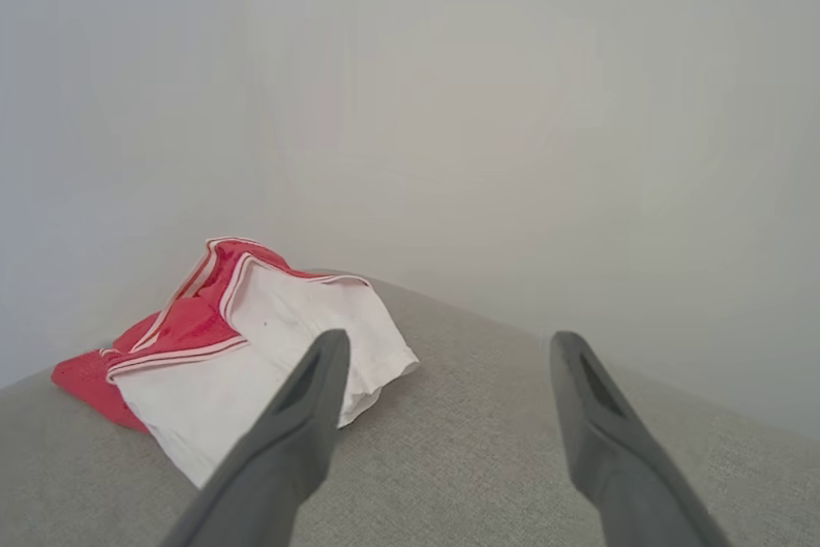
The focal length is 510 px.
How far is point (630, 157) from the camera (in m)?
0.483
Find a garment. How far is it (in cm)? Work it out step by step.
Pixel: (183, 383)
Edge pixels: (153, 435), (348, 276)
Apparent span = √((348 - 153)² + (435 - 276)²) = 252 px
Physical span ≈ 16.4 cm
Distance = focal length × physical span / apparent span = 510 × 16.4 / 252 = 33.2 cm
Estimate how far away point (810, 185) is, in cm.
39.5
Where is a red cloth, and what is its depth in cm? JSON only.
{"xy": [183, 333], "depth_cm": 38.4}
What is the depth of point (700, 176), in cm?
44.8
